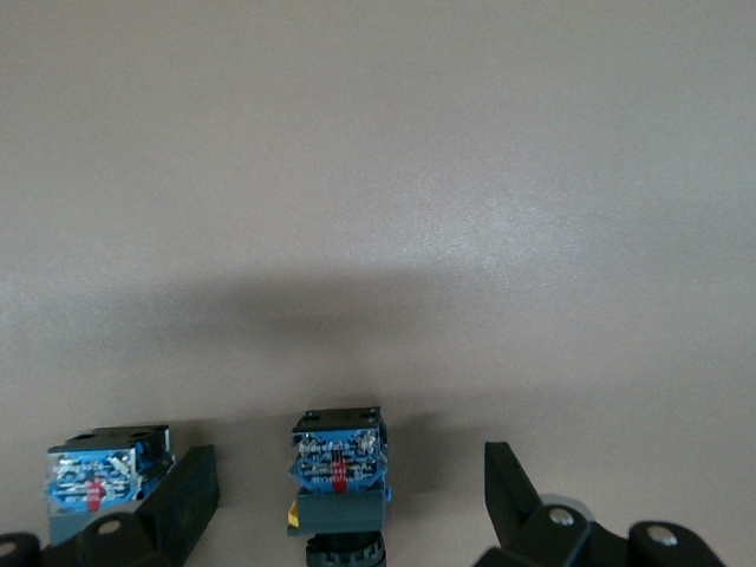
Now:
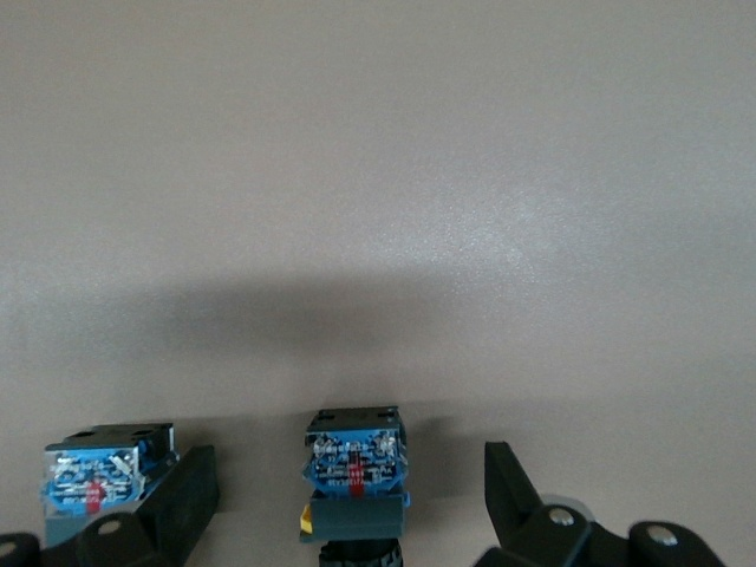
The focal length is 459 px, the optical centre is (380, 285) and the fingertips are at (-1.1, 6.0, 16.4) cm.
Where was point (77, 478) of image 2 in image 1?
[78, 478]
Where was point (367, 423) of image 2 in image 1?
[349, 423]
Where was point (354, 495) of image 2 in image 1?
[338, 491]
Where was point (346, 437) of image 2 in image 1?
[329, 437]
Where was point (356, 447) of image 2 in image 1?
[339, 446]
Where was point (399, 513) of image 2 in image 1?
[380, 507]
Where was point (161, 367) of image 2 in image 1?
[156, 373]
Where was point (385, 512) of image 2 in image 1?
[367, 506]
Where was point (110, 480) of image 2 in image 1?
[109, 479]
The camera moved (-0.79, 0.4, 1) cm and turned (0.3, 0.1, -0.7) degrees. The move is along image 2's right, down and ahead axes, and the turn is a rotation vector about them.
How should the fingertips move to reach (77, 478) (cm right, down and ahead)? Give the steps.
Same point in image 1: (78, 478)
Lens distortion: small
Without the rotation = (78, 478) rotated by (-0.3, -0.1, 0.7) degrees = (74, 477)
Disparity in x = 74 − 77 = -3 px, too small to triangulate
Estimated depth ≈ 16.4 cm
Right of the camera ≈ -11.0 cm
Down from the camera ≈ 7.0 cm
From the fingertips = (right, down, depth) − fingertips = (-11.0, 7.0, 16.4) − (-1.1, 6.0, 16.4) = (-9.9, 1.0, 0.0) cm
Between the fingers? no
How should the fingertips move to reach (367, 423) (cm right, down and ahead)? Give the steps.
Same point in image 1: (349, 423)
Lens distortion: small
Without the rotation = (349, 423) rotated by (-0.3, -0.1, 0.7) degrees = (346, 425)
Disparity in x = 346 − 367 = -21 px
Pixels from centre = 346 − 380 = -34 px
Depth = (focal length × move right − pixels from centre × move ahead) ÷ disparity = (459 × (-0.79) − (-34) × 1) ÷ (-21) = (-362.61 − (-34)) ÷ (-21) = -328.61 ÷ (-21) = 15.6 cm
Right of the camera = (x − centre x) × depth ÷ focal length = (367 − 380) × 15.6 ÷ 459 = -0.4 cm
Down from the camera = (y − centre y) × depth ÷ focal length = (423 − 285) × 15.6 ÷ 459 = 4.7 cm
From the fingertips = (right, down, depth) − fingertips = (-0.4, 4.7, 15.6) − (-1.1, 6.0, 16.4) = (0.7, -1.3, -0.8) cm
Between the fingers? maybe
